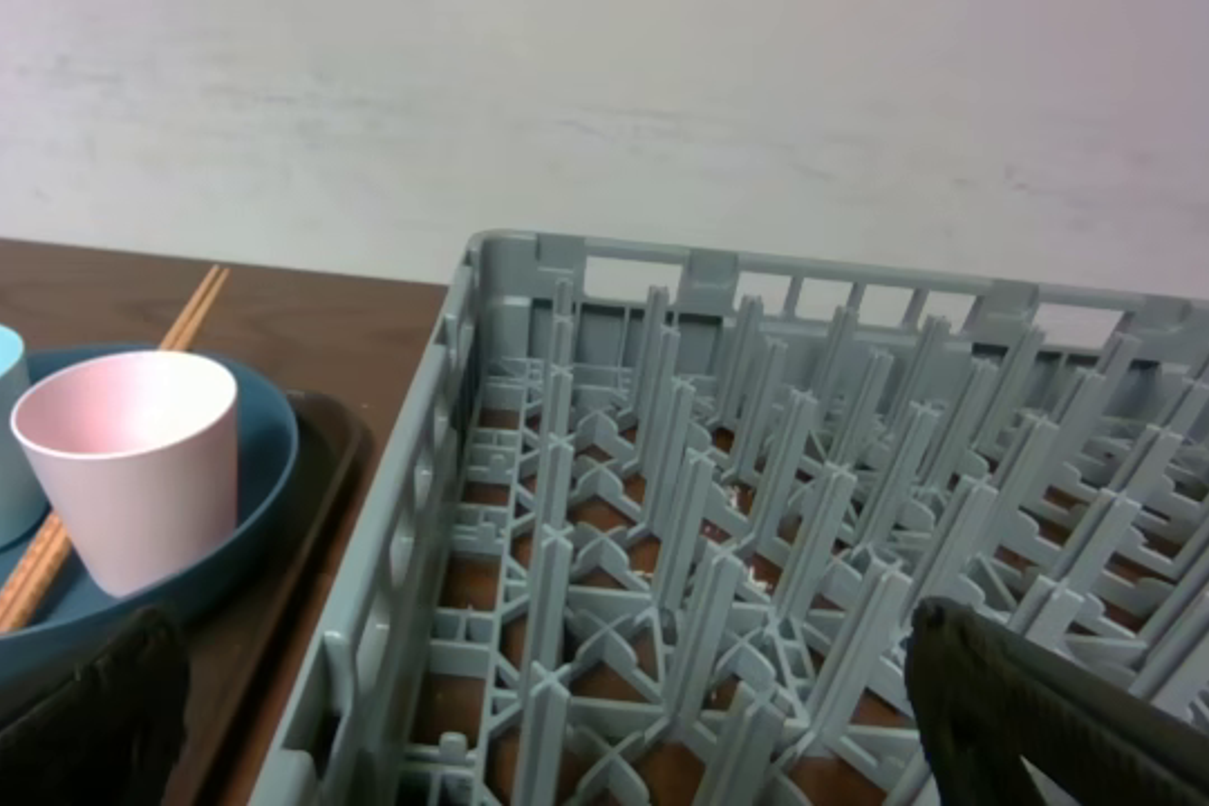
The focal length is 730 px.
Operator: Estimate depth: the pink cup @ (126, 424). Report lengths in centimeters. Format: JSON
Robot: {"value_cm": 30.4}
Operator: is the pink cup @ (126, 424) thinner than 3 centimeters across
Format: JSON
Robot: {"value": false}
